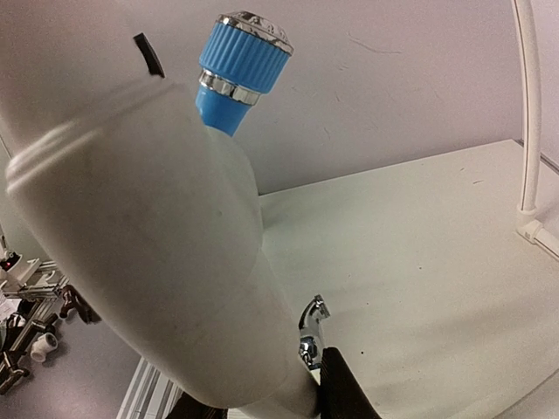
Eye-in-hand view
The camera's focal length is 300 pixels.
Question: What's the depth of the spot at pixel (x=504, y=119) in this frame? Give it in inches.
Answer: ~23.3in

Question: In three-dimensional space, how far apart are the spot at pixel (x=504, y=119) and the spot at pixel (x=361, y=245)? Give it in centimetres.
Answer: ~54.7cm

